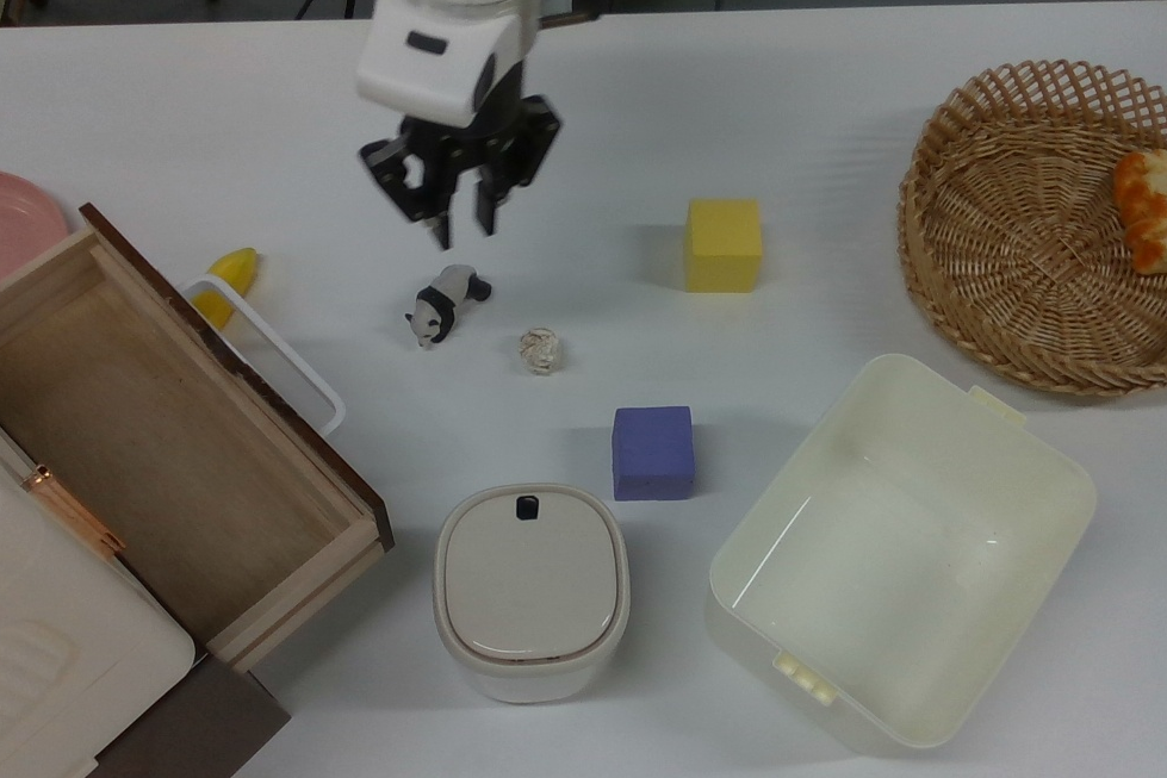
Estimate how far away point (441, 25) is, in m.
0.556
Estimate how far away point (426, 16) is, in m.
0.557
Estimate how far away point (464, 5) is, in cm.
55.1
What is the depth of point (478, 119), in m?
0.630
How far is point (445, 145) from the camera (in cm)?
66.9
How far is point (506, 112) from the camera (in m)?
0.638
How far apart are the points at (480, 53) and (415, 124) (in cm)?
10.4
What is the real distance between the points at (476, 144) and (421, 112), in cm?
12.8
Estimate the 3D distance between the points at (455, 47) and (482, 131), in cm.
8.7
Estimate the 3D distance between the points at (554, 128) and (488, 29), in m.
0.150
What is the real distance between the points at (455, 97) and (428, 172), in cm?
15.8
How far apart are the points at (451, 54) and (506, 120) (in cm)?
9.3
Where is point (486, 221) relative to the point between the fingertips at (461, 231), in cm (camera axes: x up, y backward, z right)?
0.6, 0.9, 1.9
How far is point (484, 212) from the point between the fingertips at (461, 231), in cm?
2.4
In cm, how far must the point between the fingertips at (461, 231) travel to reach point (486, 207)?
3.1
